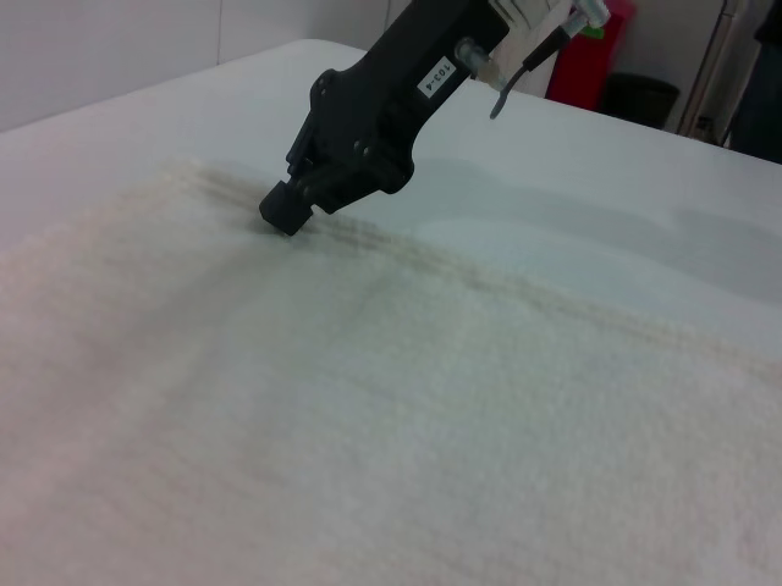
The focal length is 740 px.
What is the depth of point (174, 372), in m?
0.28
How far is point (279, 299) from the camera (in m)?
0.33
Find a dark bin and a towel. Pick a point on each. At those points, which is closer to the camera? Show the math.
Dark bin: pixel (642, 97), depth ~ 298.0 cm
Towel: pixel (365, 414), depth ~ 27.5 cm
Depths: 27.5 < 298.0
Answer: towel
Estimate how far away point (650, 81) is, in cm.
304.7
